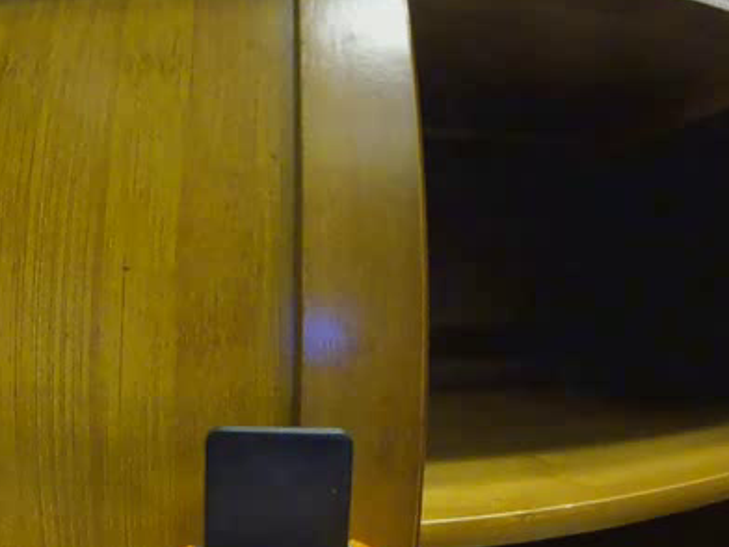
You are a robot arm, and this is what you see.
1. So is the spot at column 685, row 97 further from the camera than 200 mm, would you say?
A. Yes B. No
A
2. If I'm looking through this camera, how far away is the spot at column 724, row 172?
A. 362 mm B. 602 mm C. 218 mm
A
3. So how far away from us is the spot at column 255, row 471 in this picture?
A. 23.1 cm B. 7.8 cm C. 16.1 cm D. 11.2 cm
D
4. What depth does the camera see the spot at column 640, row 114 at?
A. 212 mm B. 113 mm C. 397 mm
C
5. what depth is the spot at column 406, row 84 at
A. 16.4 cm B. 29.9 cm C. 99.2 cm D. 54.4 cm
A
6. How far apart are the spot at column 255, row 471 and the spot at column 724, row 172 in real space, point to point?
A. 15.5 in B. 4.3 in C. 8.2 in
A
